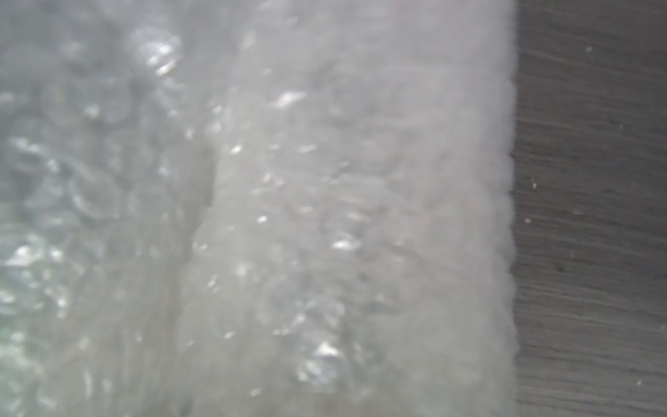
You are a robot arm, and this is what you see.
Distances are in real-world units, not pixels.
spatial distance pixel (580, 227) to pixel (242, 412): 6 in
pixel (608, 372) depth value: 5 in
sensor-to-pixel (565, 303) distance: 5 in
farther of pixel (242, 412) and pixel (517, 369): Pixel (517, 369)
pixel (612, 389) depth (from camera): 5 in
sensor-to-pixel (580, 227) distance: 5 in
pixel (602, 305) camera distance: 5 in
